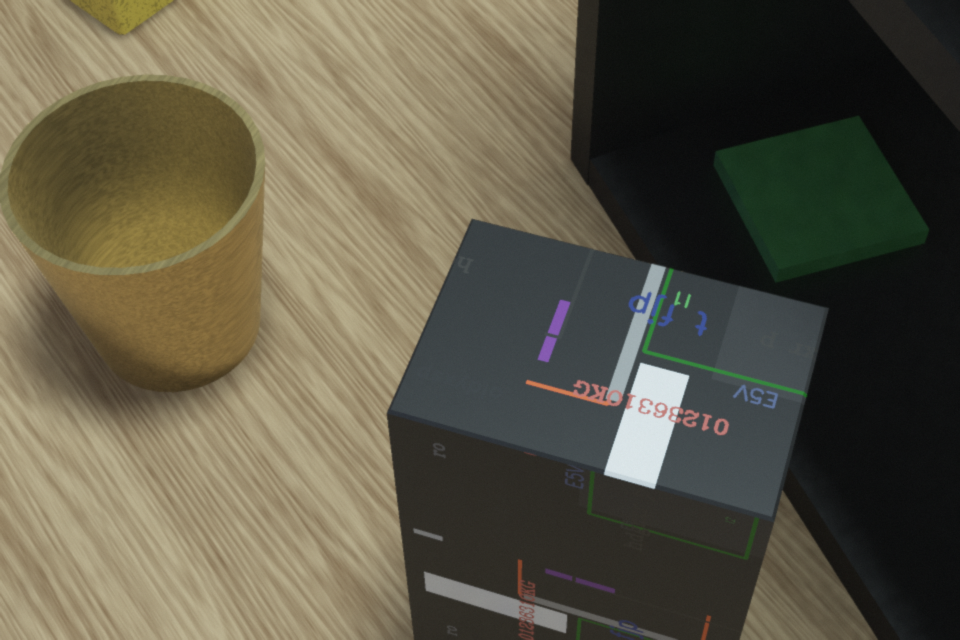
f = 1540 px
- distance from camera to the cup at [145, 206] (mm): 583
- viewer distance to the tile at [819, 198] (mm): 592
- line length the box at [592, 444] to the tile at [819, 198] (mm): 271
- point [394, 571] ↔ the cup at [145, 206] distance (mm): 171
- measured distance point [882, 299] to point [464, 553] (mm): 238
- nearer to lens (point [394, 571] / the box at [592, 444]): box at [592, 444]
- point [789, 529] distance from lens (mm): 537
